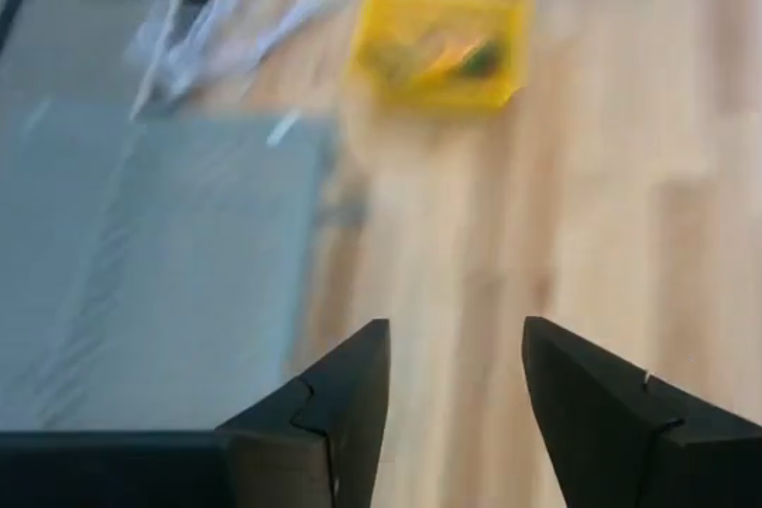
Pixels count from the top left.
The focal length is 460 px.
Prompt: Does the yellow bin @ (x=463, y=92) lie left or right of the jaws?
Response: right

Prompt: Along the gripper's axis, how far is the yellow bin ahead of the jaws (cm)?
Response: roughly 34.6 cm

